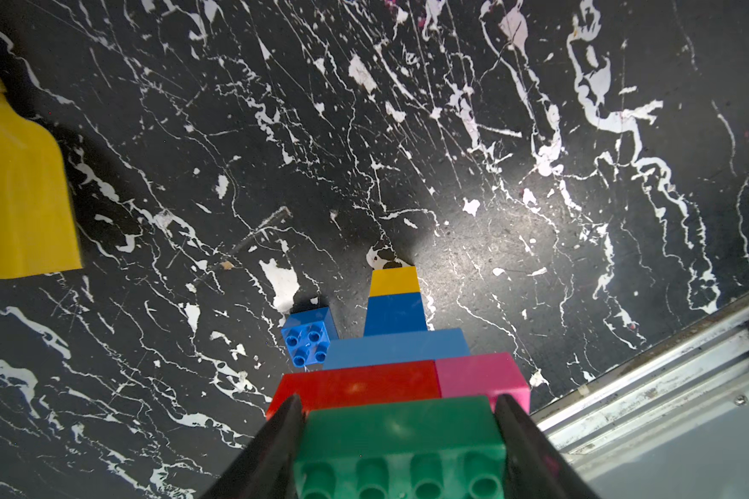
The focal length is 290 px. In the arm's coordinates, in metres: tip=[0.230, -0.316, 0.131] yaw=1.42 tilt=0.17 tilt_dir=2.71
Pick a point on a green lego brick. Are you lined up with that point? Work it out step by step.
Green lego brick: pixel (413, 455)
Where the gripper would land: (400, 411)
Offset right in the picture ~ 0.003 m
Offset up in the picture ~ 0.005 m, ignoring height (the point only appears below the landing spot because of the viewpoint)
Picture right, in the arm's axes = (cos(yaw), sin(yaw)) = (cos(1.42), sin(1.42)) = (0.150, 0.989)
Picture up, in the arm's axes = (-sin(yaw), cos(yaw)) = (-0.989, 0.150)
Move = offset right * picture right + offset up * picture up = 0.003 * (0.150, 0.989) + 0.005 * (-0.989, 0.150) = (-0.004, 0.004) m
Target = tip + move = (0.230, -0.316) + (-0.004, 0.004) = (0.226, -0.312) m
Distance to move = sqrt((-0.004)**2 + 0.004**2) = 0.006 m
Lined up (within 0.02 m)? 0.006 < 0.02, so yes
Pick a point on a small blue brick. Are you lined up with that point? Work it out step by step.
Small blue brick: pixel (407, 347)
Where the gripper would land: (400, 411)
Offset right in the picture ~ 0.005 m
Offset up in the picture ~ 0.003 m
Picture right, in the arm's axes = (cos(yaw), sin(yaw)) = (cos(1.42), sin(1.42)) = (0.150, 0.989)
Picture up, in the arm's axes = (-sin(yaw), cos(yaw)) = (-0.989, 0.150)
Move = offset right * picture right + offset up * picture up = 0.005 * (0.150, 0.989) + 0.003 * (-0.989, 0.150) = (-0.002, 0.005) m
Target = tip + move = (0.230, -0.316) + (-0.002, 0.005) = (0.228, -0.311) m
Distance to move = sqrt((-0.002)**2 + 0.005**2) = 0.005 m
Lined up (within 0.02 m)? 0.005 < 0.02, so yes
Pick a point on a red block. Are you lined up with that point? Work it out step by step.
Red block: pixel (407, 380)
Where the gripper would land: (400, 411)
Offset right in the picture ~ 0.004 m
Offset up in the picture ~ 0.003 m
Picture right, in the arm's axes = (cos(yaw), sin(yaw)) = (cos(1.42), sin(1.42)) = (0.150, 0.989)
Picture up, in the arm's axes = (-sin(yaw), cos(yaw)) = (-0.989, 0.150)
Move = offset right * picture right + offset up * picture up = 0.004 * (0.150, 0.989) + 0.003 * (-0.989, 0.150) = (-0.002, 0.004) m
Target = tip + move = (0.230, -0.316) + (-0.002, 0.004) = (0.228, -0.312) m
Distance to move = sqrt((-0.002)**2 + 0.004**2) = 0.004 m
Lined up (within 0.02 m)? 0.004 < 0.02, so yes
